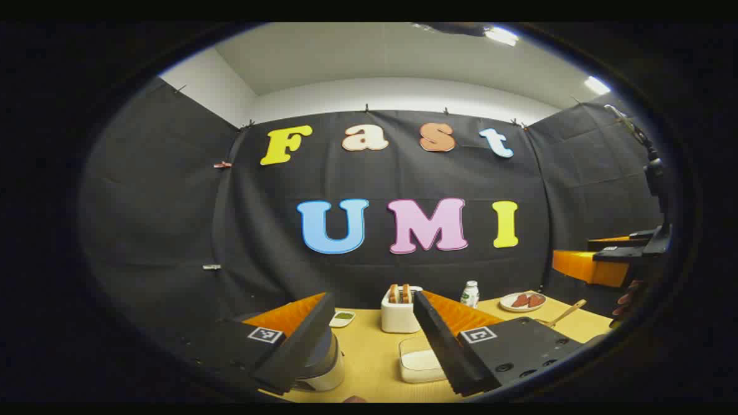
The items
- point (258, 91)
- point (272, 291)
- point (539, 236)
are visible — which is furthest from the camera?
point (258, 91)

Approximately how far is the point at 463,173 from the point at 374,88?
835mm

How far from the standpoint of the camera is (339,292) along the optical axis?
2.788 feet

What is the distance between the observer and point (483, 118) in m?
0.875

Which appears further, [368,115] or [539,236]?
[368,115]

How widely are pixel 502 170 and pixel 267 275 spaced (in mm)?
1328

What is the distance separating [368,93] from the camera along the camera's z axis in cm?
106.4

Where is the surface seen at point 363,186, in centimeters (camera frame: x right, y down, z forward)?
(-2.4, -11.1, 90.7)

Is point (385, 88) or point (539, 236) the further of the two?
point (385, 88)

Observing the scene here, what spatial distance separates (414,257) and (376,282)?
218 millimetres

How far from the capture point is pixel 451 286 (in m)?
0.779

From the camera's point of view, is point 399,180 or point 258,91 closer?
point 399,180

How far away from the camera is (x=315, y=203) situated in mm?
902

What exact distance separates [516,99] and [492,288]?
4.415 feet

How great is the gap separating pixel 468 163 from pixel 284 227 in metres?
0.968

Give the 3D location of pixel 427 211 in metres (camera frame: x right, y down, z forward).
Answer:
(0.258, 0.017, 0.852)

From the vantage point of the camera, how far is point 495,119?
2.930ft

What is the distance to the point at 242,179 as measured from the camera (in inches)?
36.87

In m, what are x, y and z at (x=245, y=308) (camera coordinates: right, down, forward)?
(-0.731, 0.655, 0.844)

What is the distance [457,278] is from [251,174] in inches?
47.66

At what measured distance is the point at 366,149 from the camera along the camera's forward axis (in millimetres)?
929

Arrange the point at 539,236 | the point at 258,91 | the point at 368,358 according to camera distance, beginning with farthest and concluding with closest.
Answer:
the point at 258,91 > the point at 539,236 > the point at 368,358

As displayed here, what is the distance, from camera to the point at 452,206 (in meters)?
0.841
